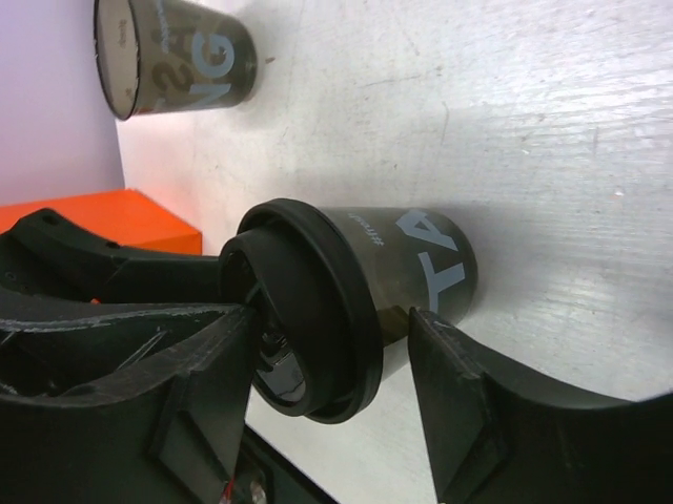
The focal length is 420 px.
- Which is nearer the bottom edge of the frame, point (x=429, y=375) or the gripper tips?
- Point (x=429, y=375).
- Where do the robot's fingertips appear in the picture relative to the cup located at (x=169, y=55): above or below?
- Below.
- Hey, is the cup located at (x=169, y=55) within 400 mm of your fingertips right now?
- Yep.
